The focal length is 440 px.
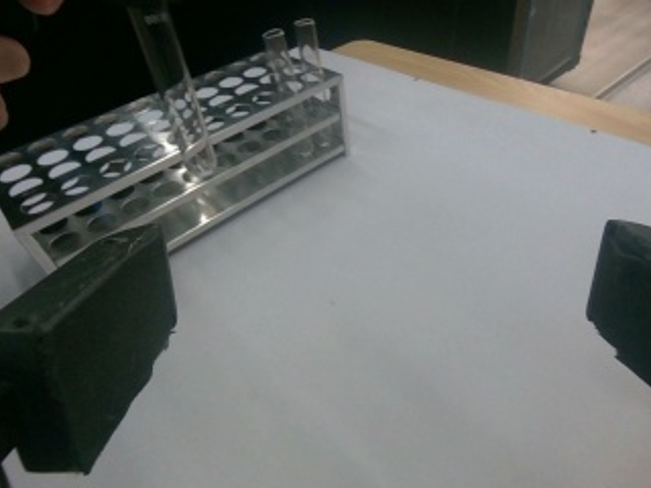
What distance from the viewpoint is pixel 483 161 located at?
1.186 feet

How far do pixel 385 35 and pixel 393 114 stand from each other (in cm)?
93.2

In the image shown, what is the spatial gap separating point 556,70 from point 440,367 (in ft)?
6.235

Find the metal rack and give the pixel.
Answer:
(171, 161)

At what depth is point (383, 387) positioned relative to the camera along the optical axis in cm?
22.8

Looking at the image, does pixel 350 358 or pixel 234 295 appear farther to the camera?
pixel 234 295

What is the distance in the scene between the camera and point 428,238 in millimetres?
303

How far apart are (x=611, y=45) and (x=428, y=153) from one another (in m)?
2.394

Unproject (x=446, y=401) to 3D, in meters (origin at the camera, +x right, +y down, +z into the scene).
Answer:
(0.060, 0.078, 0.217)

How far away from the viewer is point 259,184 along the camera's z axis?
1.143 feet

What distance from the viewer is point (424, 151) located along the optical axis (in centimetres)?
38.2

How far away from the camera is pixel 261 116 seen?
317 millimetres

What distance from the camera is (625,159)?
0.338 meters

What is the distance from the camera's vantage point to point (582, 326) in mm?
236

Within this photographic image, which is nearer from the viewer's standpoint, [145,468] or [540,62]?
[145,468]

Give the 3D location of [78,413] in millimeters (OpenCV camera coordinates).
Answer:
(-35, 24, 64)

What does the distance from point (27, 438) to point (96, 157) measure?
267 mm

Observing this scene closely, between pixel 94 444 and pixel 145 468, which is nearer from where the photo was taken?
pixel 94 444
